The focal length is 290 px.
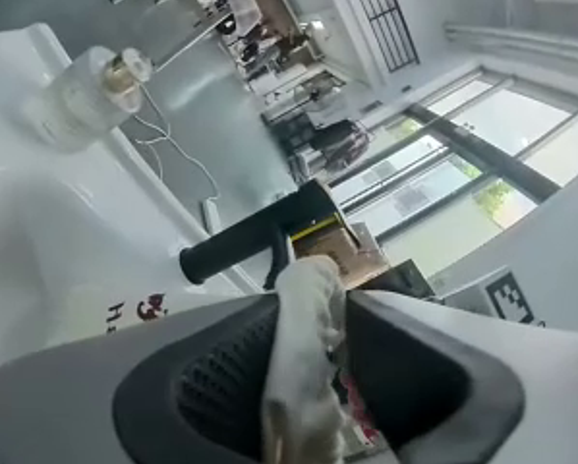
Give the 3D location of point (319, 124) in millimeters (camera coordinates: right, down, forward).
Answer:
(586, -2045, 5297)

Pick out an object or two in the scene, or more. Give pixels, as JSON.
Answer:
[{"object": "cloth", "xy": [300, 416]}]

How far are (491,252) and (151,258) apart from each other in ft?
9.04

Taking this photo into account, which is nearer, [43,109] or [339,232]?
[43,109]

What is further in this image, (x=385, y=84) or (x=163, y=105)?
(x=385, y=84)

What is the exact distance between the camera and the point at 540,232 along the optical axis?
2.08m

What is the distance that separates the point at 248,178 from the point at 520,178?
2994 millimetres

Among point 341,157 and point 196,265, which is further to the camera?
point 341,157

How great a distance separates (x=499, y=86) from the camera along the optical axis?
378.5cm

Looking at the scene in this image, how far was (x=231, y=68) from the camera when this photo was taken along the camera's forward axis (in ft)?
13.09

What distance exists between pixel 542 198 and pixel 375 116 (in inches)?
123.43

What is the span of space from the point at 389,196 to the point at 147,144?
3294 mm

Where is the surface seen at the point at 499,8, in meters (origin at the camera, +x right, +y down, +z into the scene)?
(3.979, -3.950, 3.562)

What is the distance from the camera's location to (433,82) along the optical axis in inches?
175.34

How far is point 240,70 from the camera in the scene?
15.823 feet

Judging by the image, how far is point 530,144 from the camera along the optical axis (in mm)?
2859

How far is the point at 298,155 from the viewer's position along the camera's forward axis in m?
5.08

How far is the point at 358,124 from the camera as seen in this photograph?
4.44m
